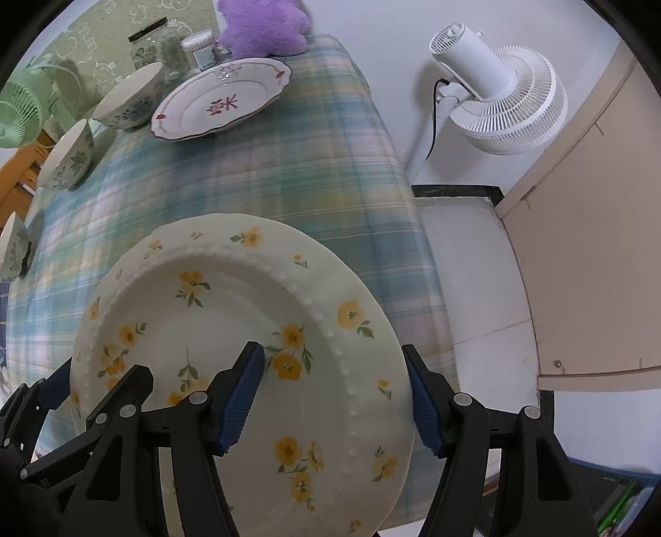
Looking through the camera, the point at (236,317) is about 12.6 cm away.
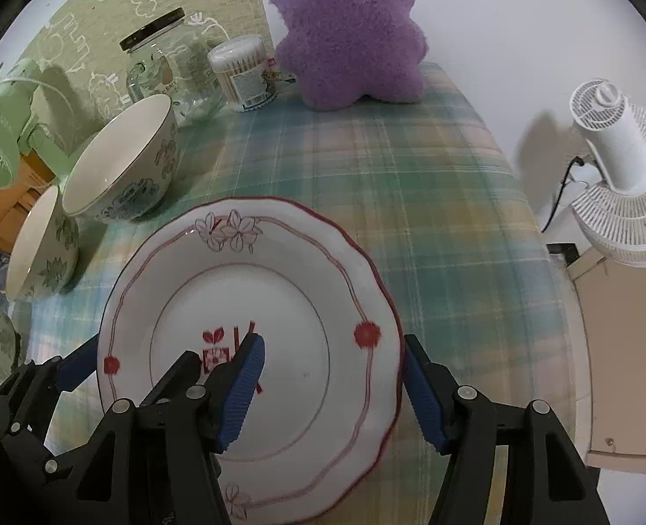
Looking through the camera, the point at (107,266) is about 18.7 cm away.
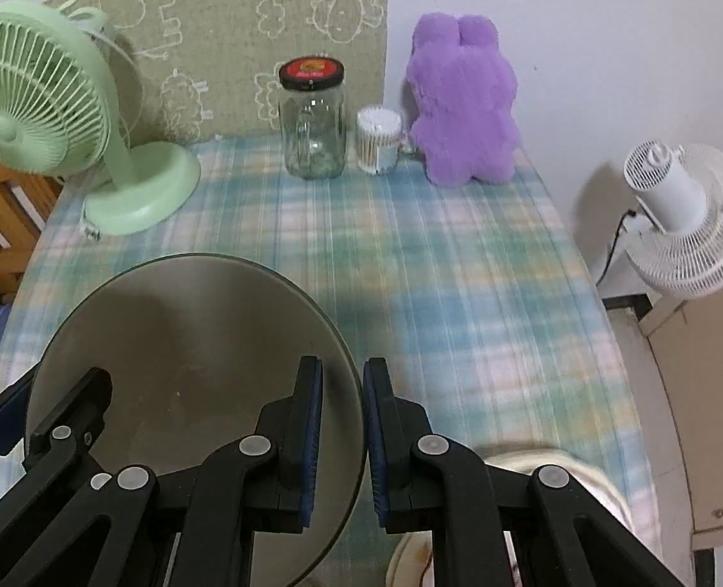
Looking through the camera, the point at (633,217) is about 53.6 cm away.
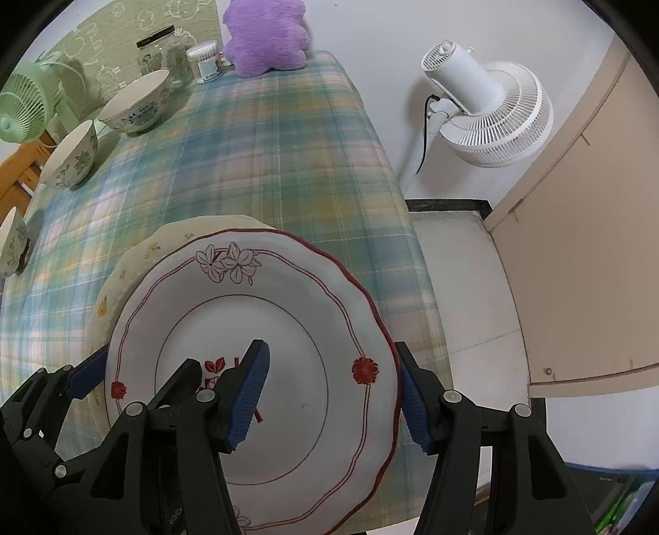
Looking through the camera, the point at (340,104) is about 27.1 cm away.
